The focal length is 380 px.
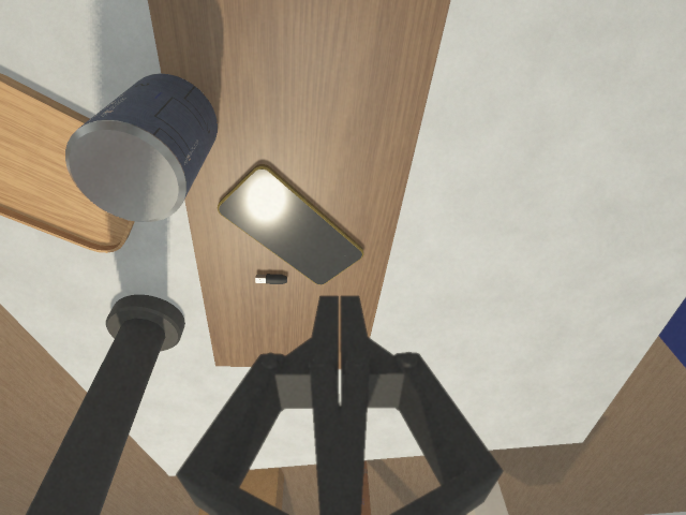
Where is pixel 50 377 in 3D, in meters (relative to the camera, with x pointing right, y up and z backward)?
(-1.481, -0.606, -1.935)

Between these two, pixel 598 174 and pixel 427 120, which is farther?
pixel 598 174

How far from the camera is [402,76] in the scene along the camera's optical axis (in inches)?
12.58

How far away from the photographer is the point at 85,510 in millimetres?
313

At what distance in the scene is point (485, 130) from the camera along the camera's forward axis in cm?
35.5

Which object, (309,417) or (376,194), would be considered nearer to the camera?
(376,194)

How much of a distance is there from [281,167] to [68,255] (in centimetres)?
27.1

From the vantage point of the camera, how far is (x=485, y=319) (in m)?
0.53

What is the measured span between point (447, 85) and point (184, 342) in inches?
18.18

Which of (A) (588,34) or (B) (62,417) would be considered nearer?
(A) (588,34)

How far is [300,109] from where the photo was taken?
334 mm

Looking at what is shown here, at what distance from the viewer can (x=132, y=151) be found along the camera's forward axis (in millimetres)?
238

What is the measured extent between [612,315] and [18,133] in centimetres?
72.2

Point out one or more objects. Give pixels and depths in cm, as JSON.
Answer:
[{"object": "tray", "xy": [44, 172], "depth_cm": 36.1}, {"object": "phone", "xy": [289, 225], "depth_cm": 40.2}, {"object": "plug", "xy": [271, 279], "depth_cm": 44.8}, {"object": "can", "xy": [144, 148], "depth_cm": 23.7}]

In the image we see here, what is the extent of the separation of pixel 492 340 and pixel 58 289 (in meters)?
0.58

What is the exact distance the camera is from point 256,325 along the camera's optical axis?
0.52 meters

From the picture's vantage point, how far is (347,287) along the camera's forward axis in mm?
476

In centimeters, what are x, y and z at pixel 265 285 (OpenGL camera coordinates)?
(-9.5, -3.5, -46.9)
